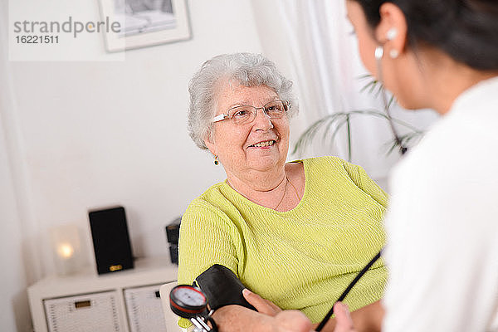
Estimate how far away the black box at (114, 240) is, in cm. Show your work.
Edge pixels: (106, 207), (117, 272)
True size ≈ 33.7 cm
Size in the image = √((117 - 106)² + (272 - 207)²) = 66 px
Focal length ≈ 550 px
Depth = focal length · true size / size in the image = 550 · 33.7 / 66 = 280.8 cm
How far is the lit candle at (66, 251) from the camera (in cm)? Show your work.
Edge pixels: (56, 250), (74, 250)
True size ≈ 9.5 cm
Size in the image = 74 - 56 = 18 px
Depth = focal length · true size / size in the image = 550 · 9.5 / 18 = 290.3 cm
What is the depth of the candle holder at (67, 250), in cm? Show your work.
Edge pixels: (63, 225), (70, 275)
True size ≈ 27.7 cm
Size in the image = √((70 - 63)² + (275 - 225)²) = 50 px
Depth = focal length · true size / size in the image = 550 · 27.7 / 50 = 304.7 cm
